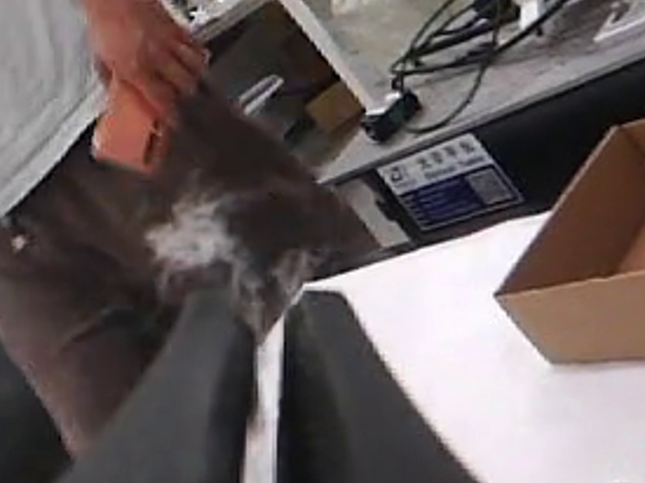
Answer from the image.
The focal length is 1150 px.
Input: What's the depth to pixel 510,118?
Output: ~89.7 centimeters
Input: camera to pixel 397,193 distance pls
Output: ~102.5 centimeters
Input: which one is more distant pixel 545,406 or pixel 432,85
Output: pixel 432,85
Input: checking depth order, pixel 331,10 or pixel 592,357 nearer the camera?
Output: pixel 592,357
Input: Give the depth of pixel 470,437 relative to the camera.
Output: ~65.1 centimeters
